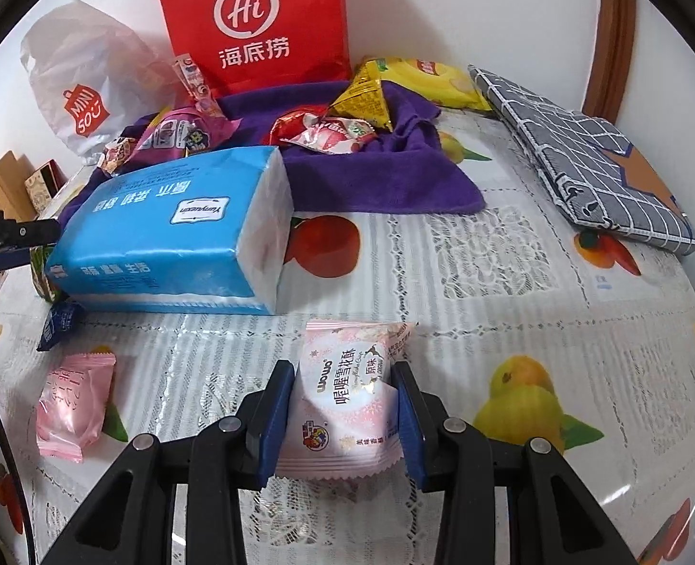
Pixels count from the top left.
<question>Quick one: depth of the pale pink snack packet at column 346, row 400 (cm)?</question>
<answer>9.3 centimetres</answer>
<question>How do the surface at column 539, row 265 and the surface at column 516, row 74 compare, which is closer to the camera?</question>
<answer>the surface at column 539, row 265</answer>
<question>Looking at this photo, is the surface at column 331, row 299 farther from the camera than the surface at column 484, row 187? True or false?</question>
<answer>false</answer>
<question>What's the distance from my viewpoint to the surface at column 483, row 340 (cm)?</question>
<answer>13.4 centimetres</answer>
<question>Could you check which is nearer to the camera, the surface at column 330, row 487 or the surface at column 591, row 242?</question>
<answer>the surface at column 330, row 487</answer>
<question>How far off is the pale pink snack packet at column 346, row 400 from the surface at column 591, row 242 (cm)?</question>
<answer>22.0 centimetres</answer>
